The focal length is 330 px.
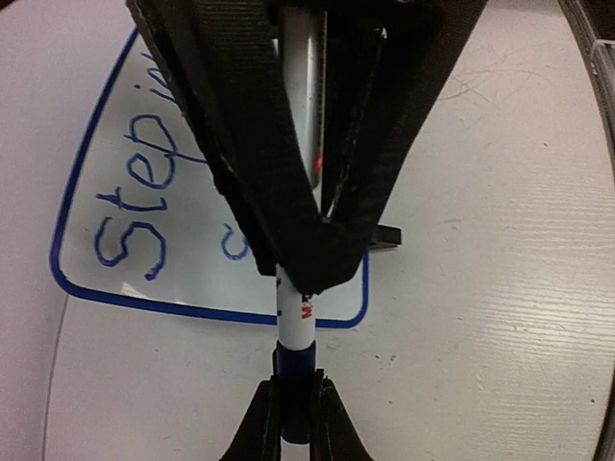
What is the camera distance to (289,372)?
84 mm

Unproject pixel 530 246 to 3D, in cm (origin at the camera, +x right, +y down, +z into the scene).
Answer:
(18.1, 1.7, 21.2)

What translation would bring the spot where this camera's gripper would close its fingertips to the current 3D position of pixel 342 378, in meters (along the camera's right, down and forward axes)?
(0.034, 0.073, 0.149)

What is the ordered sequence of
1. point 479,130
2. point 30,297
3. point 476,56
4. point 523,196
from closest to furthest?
1. point 523,196
2. point 479,130
3. point 476,56
4. point 30,297

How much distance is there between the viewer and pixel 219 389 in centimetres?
28.5

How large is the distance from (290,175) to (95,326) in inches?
19.26

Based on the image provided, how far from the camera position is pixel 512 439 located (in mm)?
168

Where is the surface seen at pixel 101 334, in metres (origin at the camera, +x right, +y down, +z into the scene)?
(-0.284, 0.158, 0.393)

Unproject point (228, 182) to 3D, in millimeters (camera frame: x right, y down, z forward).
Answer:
(-15, -9, 69)

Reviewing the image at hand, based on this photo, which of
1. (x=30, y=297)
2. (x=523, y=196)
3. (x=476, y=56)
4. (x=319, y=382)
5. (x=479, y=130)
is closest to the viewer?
(x=319, y=382)

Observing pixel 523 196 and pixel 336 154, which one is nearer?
pixel 336 154

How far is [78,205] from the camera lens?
5.83 inches

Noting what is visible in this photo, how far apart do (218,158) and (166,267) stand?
0.397ft

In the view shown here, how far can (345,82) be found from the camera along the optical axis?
0.07m

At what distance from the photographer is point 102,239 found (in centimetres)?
15.2

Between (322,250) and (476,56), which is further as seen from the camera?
(476,56)

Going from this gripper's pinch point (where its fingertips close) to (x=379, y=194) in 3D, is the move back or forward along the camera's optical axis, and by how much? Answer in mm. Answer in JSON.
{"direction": "back", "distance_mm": 26}

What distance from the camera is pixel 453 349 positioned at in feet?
0.70

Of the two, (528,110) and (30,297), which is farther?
(30,297)

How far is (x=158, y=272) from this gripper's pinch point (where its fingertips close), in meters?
0.11

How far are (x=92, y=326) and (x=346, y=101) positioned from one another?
19.80 inches

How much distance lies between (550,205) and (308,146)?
0.832 feet

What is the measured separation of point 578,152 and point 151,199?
1.106ft

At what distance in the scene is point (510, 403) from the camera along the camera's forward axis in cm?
18.0

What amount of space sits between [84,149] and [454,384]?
29.2 cm

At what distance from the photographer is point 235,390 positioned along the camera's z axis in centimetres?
27.8

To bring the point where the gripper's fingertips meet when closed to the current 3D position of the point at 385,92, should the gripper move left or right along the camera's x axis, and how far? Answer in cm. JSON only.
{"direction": "right", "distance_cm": 1.7}
